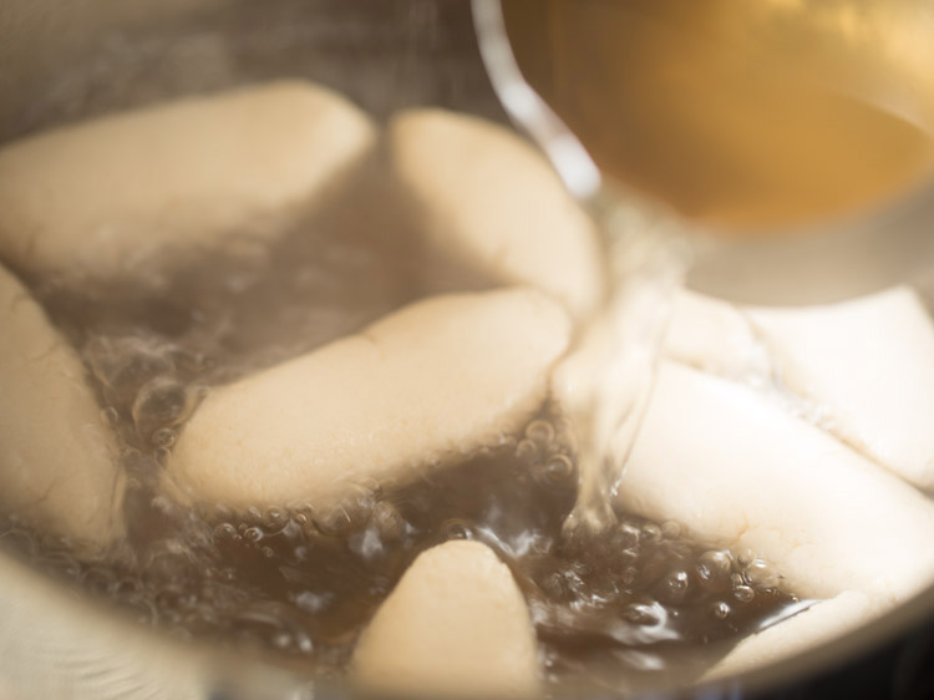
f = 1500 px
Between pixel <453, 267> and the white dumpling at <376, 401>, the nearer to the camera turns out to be the white dumpling at <376, 401>.
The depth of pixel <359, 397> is 11 inches.
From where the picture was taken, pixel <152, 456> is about 11 inches away.
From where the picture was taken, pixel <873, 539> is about 11 inches away.
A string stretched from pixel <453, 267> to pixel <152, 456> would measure 3 inches.
